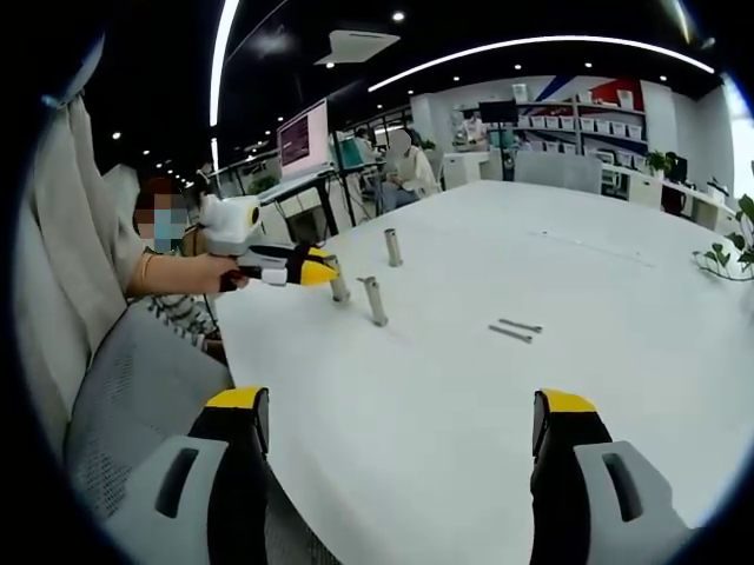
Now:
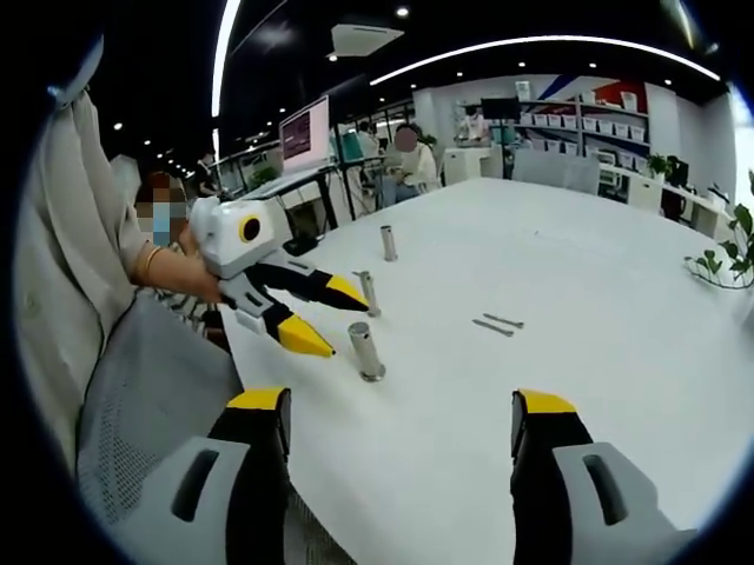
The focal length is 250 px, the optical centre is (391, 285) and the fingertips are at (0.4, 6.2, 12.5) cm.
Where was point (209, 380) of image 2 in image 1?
[204, 394]
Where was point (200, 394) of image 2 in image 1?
[195, 410]
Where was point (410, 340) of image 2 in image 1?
[421, 349]
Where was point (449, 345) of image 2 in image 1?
[463, 353]
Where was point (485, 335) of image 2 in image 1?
[502, 340]
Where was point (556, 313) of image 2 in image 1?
[572, 315]
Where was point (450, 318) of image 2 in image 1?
[462, 324]
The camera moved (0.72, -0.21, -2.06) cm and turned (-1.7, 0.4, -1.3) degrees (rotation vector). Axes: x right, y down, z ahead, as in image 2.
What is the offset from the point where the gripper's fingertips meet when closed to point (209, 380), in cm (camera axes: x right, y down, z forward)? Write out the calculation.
Same point in image 1: (204, 394)
Lens distortion: too large to triangulate
Depth ≈ 23.8 cm
Right of the camera ≈ -23.3 cm
Down from the camera ≈ 12.2 cm
Offset = (right, down, depth) - fingertips = (-23.3, 12.2, 23.8) - (0.4, 6.2, 12.5) = (-23.7, 6.0, 11.3) cm
Between the fingers? no
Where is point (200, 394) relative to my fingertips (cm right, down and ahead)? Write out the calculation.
Same point in image 1: (195, 410)
Lens distortion: too large to triangulate
Depth ≈ 20.9 cm
Right of the camera ≈ -22.5 cm
Down from the camera ≈ 13.0 cm
Offset = (right, down, depth) - fingertips = (-22.5, 13.0, 20.9) - (0.4, 6.2, 12.5) = (-22.9, 6.8, 8.4) cm
Between the fingers? no
